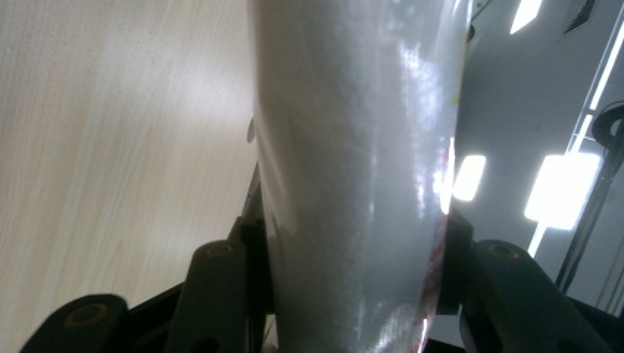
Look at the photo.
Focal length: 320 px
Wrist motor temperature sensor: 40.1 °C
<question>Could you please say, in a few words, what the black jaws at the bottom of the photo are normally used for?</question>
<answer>Gripping and holding objects</answer>
<question>Are the camera and the spot at (x=353, y=177) more than 100 millimeters apart?</question>
<answer>No</answer>
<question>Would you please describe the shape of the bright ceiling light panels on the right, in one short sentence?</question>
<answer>The bright ceiling light panels look roughly rectangular.</answer>
<question>Depth reading at the spot at (x=481, y=327)? In mm, please.</question>
<answer>66</answer>
<question>distance from the spot at (x=21, y=66) to the spot at (x=361, y=83)? In mm, please.</question>
<answer>164</answer>
<question>Not the pixel distance, the real one: how far is the spot at (x=353, y=177) from the spot at (x=481, y=327)? In mm, please.</question>
<answer>41</answer>
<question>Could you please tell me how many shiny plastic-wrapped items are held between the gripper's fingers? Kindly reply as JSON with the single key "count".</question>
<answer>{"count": 1}</answer>
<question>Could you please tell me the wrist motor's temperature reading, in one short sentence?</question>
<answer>The wrist motor temperature reads 40.1 °C.</answer>
